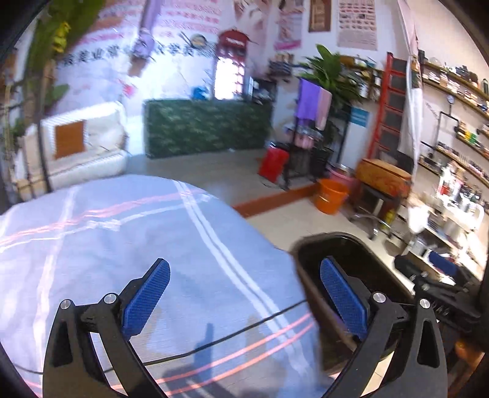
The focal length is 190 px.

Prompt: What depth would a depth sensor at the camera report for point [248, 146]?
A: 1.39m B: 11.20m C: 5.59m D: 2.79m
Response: D

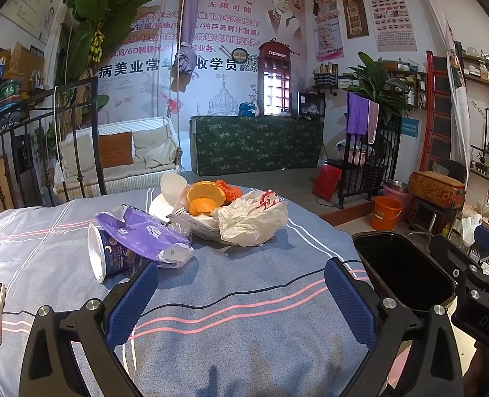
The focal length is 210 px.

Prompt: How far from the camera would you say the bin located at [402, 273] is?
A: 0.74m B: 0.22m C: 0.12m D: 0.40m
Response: D

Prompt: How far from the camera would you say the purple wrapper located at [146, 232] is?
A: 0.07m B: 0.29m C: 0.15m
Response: B

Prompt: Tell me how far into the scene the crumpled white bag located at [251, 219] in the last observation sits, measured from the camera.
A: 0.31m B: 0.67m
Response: A

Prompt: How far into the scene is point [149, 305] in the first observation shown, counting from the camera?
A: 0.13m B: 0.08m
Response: B

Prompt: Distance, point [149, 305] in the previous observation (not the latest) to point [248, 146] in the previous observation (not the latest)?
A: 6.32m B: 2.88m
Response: B

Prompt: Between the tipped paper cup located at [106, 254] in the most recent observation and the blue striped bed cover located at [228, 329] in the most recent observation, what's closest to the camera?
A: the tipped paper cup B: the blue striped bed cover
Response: B

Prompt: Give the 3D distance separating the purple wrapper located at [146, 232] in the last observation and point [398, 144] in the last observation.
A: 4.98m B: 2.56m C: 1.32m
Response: B

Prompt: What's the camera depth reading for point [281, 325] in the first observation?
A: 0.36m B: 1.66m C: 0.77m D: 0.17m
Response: D

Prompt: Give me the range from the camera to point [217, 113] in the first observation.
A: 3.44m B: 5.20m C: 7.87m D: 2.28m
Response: D

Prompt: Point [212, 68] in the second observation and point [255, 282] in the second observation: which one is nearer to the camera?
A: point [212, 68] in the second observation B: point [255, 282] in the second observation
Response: B

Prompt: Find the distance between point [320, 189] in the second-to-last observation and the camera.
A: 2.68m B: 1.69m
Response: B

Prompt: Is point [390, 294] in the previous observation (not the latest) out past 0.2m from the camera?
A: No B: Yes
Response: B

